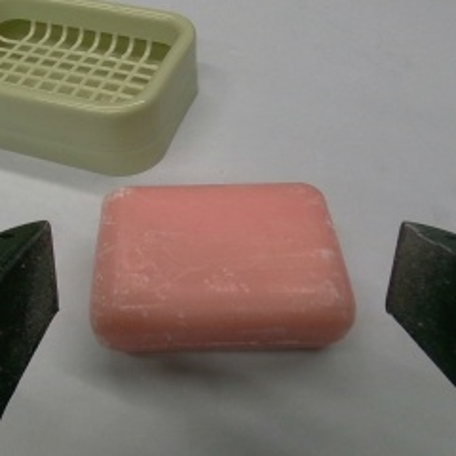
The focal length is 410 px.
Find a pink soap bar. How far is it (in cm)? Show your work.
Location: (219, 274)
Edge pixels: (96, 269), (345, 264)
Span in the image = √((345 - 96)² + (269 - 264)²) = 249 px
Physical span ≈ 7.3 cm
Depth = focal length · physical span / span in the image = 410 · 7.3 / 249 = 12.0 cm
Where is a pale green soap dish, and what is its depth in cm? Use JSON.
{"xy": [56, 80], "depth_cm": 19.6}
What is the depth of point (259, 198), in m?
0.134
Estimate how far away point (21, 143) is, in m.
0.185
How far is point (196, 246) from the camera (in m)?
0.124
